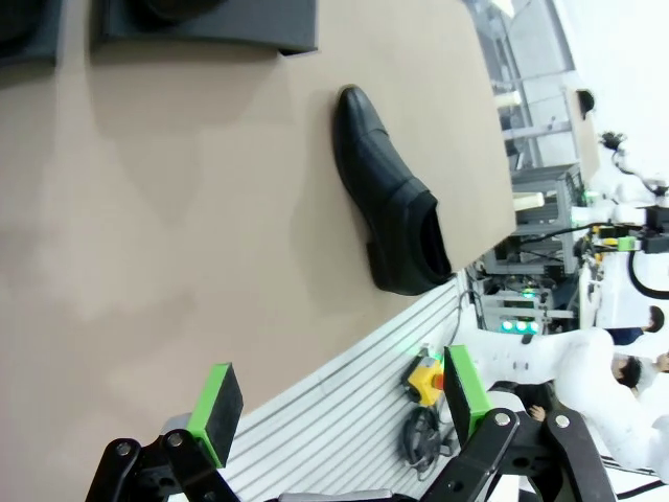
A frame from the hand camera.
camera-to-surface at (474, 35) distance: 30.6 inches.
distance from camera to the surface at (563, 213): 79.6 inches.
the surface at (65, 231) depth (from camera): 9.7 inches.
